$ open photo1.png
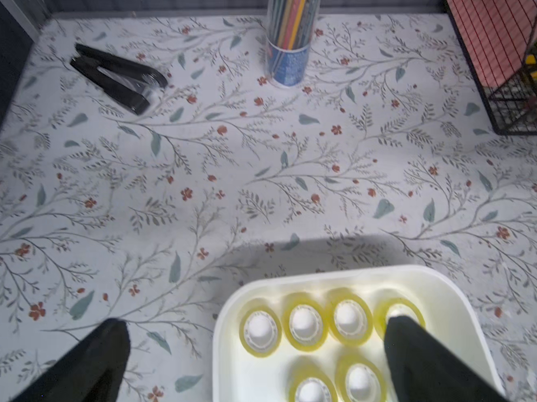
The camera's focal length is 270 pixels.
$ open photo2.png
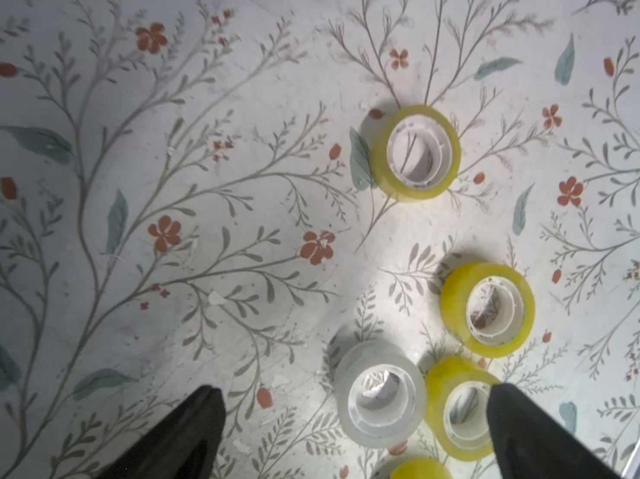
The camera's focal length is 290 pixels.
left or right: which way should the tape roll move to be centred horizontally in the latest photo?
Left.
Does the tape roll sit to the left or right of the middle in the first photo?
Right.
